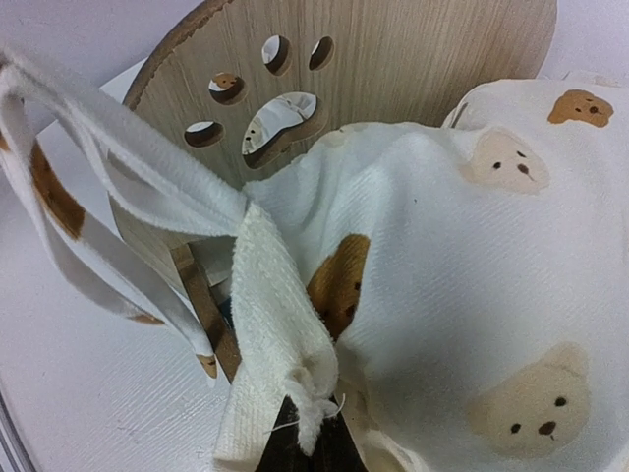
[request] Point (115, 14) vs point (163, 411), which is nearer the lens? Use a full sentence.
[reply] Of point (115, 14) and point (163, 411), nearest the camera position is point (163, 411).
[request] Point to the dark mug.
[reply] I can't see the dark mug here.
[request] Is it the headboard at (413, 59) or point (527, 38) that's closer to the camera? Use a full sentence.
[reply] Of the headboard at (413, 59) and point (527, 38), the one in front from the camera's view is the headboard at (413, 59).
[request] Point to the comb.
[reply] This image doesn't seem to have a comb in it.
